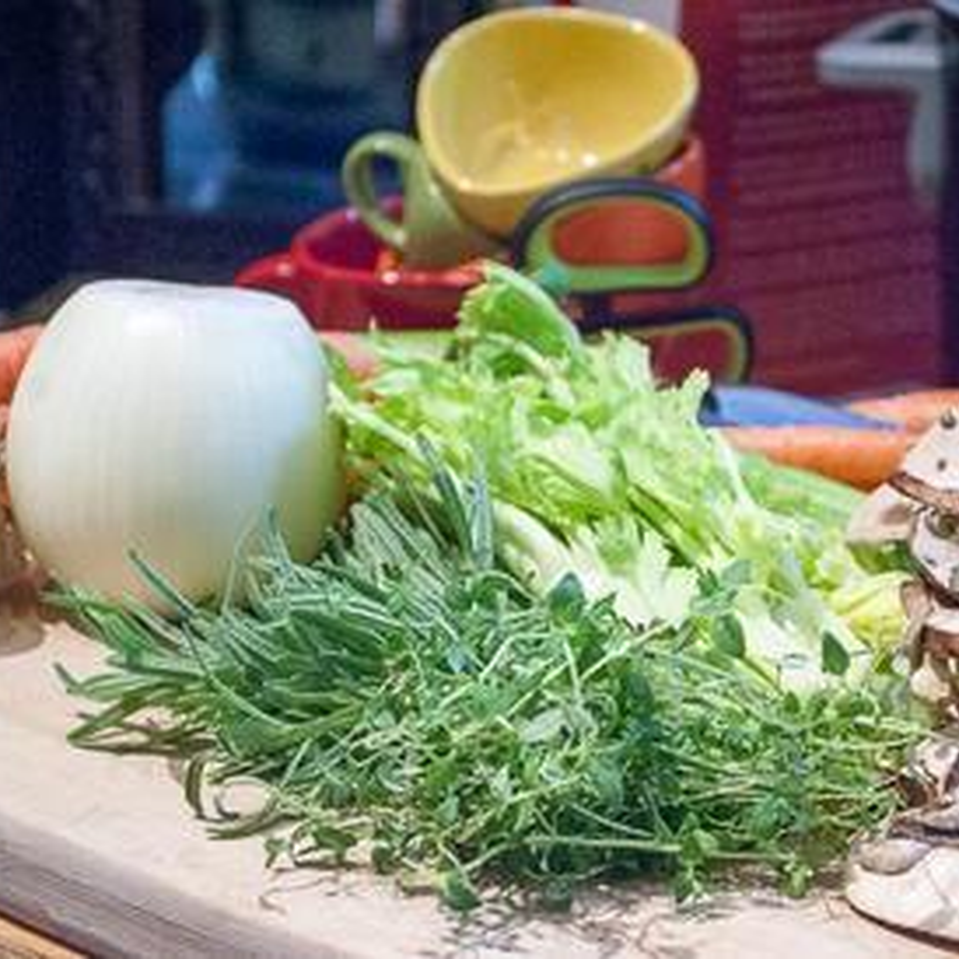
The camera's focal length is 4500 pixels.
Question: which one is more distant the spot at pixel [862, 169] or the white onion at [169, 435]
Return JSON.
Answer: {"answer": "spot at pixel [862, 169]"}

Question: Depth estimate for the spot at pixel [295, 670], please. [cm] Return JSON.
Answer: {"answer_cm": 107.1}

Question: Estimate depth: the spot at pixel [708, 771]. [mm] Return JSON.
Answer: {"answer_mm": 1040}

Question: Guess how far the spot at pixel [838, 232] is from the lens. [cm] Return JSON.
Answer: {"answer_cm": 160.8}

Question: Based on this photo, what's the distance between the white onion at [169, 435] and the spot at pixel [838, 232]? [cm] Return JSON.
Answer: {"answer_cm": 50.5}

